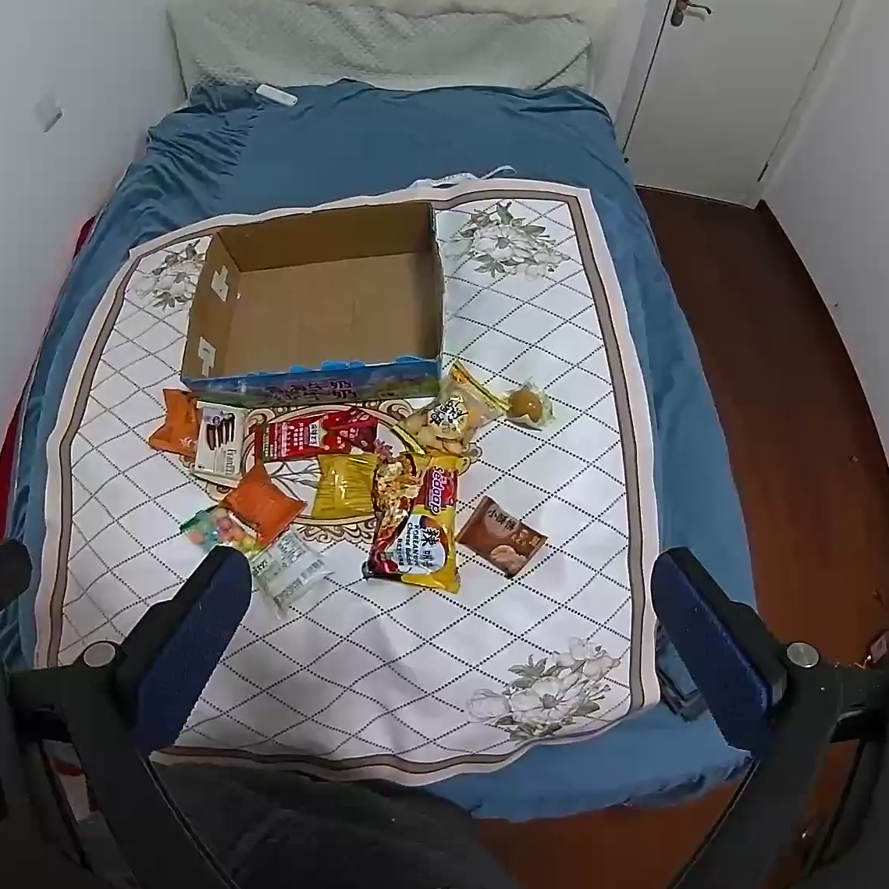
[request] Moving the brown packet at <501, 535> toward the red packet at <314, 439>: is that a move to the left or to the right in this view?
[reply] left
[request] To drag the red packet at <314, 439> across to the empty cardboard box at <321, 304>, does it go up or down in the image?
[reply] up
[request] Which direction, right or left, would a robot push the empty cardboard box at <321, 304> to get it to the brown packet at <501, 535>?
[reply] right
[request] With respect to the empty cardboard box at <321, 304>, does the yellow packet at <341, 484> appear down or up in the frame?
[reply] down
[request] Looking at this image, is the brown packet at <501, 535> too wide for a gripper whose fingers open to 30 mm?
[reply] Yes
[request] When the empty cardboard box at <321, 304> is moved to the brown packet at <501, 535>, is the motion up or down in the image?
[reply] down
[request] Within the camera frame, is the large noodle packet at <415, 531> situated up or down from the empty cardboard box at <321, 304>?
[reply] down
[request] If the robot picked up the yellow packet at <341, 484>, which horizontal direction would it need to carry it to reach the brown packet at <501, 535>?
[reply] right
